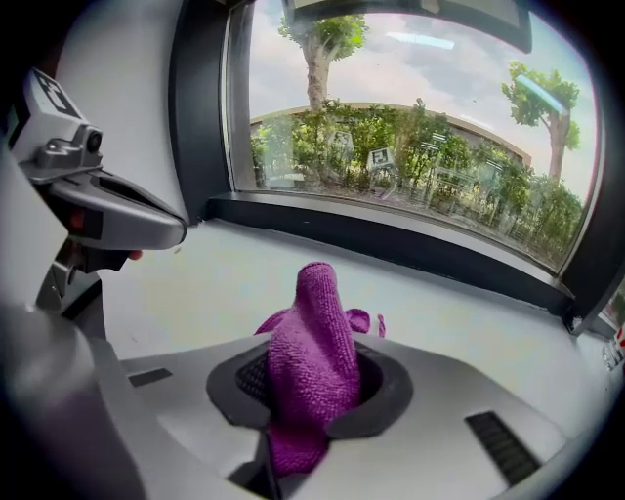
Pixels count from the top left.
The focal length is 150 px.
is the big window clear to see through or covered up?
It's uncovered, and you can see the outdoors through the glass, with some reflections on it.
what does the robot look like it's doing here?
It seems to be holding a purple cloth near a window, possibly to wipe the white surface or the glass.
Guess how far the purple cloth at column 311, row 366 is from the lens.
Depth: 2.2 inches.
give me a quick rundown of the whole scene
Fisheye view of a grey gripper with a bunched purple cloth at its jaws, over a white surface. A dark-framed window behind it looks out on a hedge, two trees and a cloudy sky. Another grey gripper-like device with a small camera is on the left.
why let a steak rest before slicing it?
Resting helps the meat hold on to more of its juices when you cut it.
